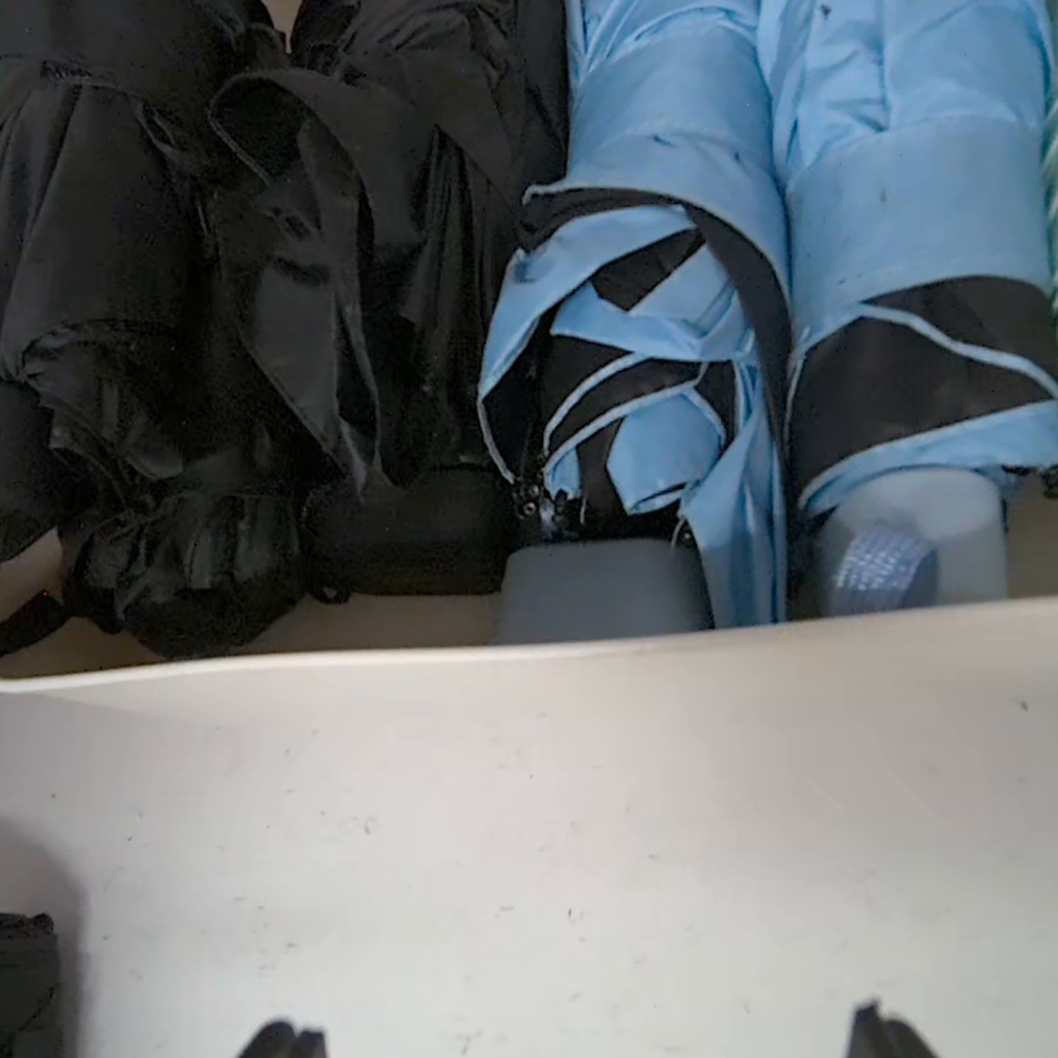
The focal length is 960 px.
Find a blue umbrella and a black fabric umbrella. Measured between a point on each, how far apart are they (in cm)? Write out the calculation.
Blue umbrella: pixel (639, 320), depth ≈ 19.0 cm
Black fabric umbrella: pixel (99, 427), depth ≈ 19.6 cm
Offset in the image plane ≈ 11.1 cm
Depth offset = 19.6 - 19.0 = 0.6 cm
Total distance = sqrt(offset in the image plane^2 + depth offset^2) = sqrt(11.1^2 + 0.6^2) = 11.1 cm
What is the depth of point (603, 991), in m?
0.21
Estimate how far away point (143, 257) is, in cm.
20.9
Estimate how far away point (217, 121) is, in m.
0.21
